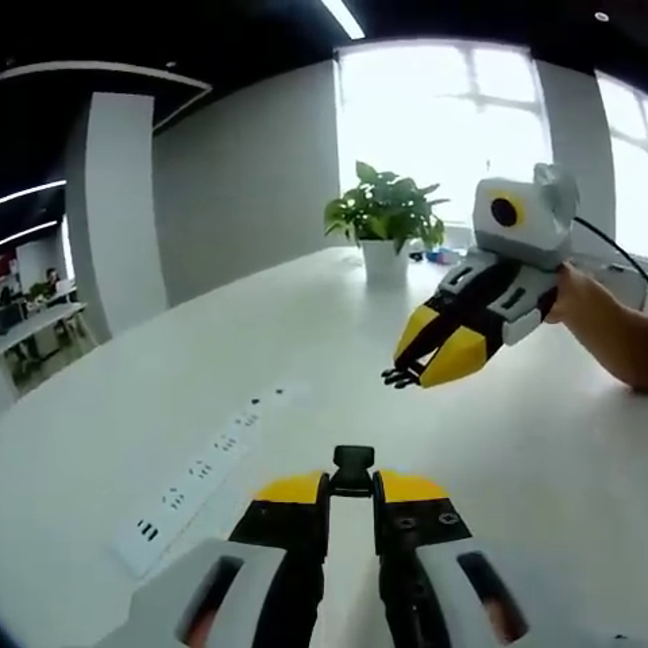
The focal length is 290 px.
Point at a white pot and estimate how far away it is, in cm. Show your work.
Position in the image: (386, 266)
Edges: (365, 262), (407, 262)
Apparent size = 407 - 365 = 42 px
True size ≈ 12.8 cm
Distance = focal length * true size / apparent size = 290 * 12.8 / 42 = 88.4 cm
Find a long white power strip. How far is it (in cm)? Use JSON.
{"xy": [143, 536], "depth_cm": 15.0}
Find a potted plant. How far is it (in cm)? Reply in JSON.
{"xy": [386, 212], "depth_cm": 71.6}
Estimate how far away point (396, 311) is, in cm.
59.9
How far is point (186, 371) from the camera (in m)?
0.405
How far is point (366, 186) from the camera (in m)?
0.778
